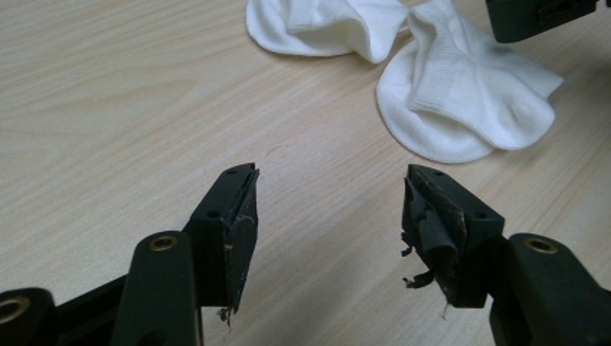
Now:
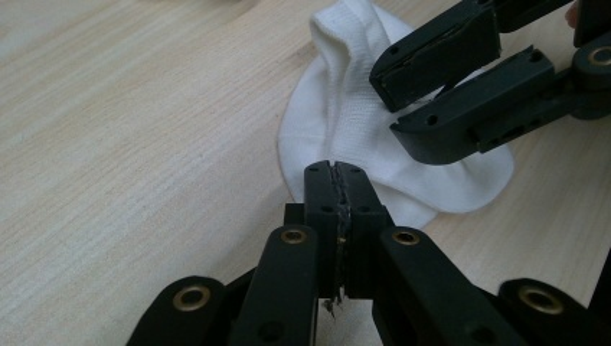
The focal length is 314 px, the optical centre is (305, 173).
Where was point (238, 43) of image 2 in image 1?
[369, 107]
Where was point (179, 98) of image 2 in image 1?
[324, 150]
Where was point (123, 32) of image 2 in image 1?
[277, 90]
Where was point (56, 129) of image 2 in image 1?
[229, 166]
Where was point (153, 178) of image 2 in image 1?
[306, 216]
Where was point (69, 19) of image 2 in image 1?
[237, 77]
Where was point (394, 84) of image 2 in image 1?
moved
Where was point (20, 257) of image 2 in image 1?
hidden
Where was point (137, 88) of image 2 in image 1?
[290, 138]
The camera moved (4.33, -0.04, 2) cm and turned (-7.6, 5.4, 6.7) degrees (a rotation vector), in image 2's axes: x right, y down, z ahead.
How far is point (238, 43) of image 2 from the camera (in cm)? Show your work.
Match in image 1: (369, 107)
Lens distortion: small
With the camera's turn undone = (369, 107) rotated by (7.6, -5.4, -6.7) degrees = (330, 58)
Disparity in x = 330 - 238 = 92 px
Pixels from centre = 330 - 305 = 25 px
Depth = (focal length × move right - pixels from centre × move ahead) / disparity = (314 × 4.33 - 25 × 2) / 92 = (1359.62 - 50) / 92 = 1309.62 / 92 = 14.2 cm
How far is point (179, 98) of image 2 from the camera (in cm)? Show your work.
Match in image 1: (324, 150)
Lens distortion: small
With the camera's turn undone = (324, 150) rotated by (7.6, -5.4, -6.7) degrees = (289, 107)
Disparity in x = 289 - 179 = 110 px
Pixels from centre = 289 - 305 = -16 px
Depth = (focal length × move right - pixels from centre × move ahead) / disparity = (314 × 4.33 - (-16) × 2) / 110 = (1359.62 - (-32)) / 110 = 1391.62 / 110 = 12.7 cm
